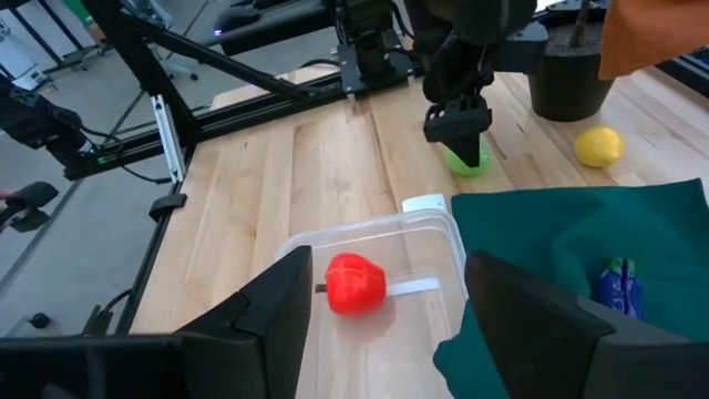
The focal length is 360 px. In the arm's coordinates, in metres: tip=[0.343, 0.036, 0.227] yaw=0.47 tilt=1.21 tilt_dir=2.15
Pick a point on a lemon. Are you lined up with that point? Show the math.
Lemon: at (598, 145)
Spot straight below the gripper: below the image
Error right in the image ~ 0.208 m
Error up in the image ~ 0.255 m
Image right, in the arm's axes = (cos(yaw), sin(yaw)) = (cos(0.47), sin(0.47)) = (0.892, 0.453)
Image up, in the arm's axes = (-sin(yaw), cos(yaw)) = (-0.453, 0.892)
Move = error right * image right + error up * image up = 0.208 * (0.892, 0.453) + 0.255 * (-0.453, 0.892) = (0.070, 0.322) m
New position = tip + move = (0.343, 0.036) + (0.070, 0.322) = (0.413, 0.358) m
Distance to move = sqrt(0.070**2 + 0.322**2) = 0.330 m
Lined up (within 0.02 m)? 0.330 >= 0.02, so no
